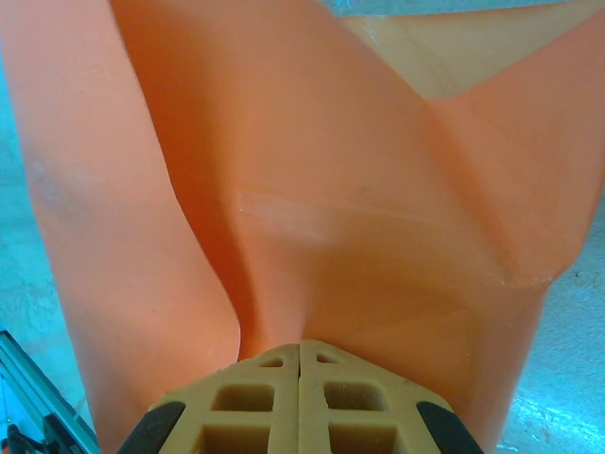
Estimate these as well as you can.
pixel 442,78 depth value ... 12.0 centimetres
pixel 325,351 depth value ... 8.4 centimetres
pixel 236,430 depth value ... 5.9 centimetres
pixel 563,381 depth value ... 11.9 centimetres
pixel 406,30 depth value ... 13.0 centimetres
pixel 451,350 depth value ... 7.8 centimetres
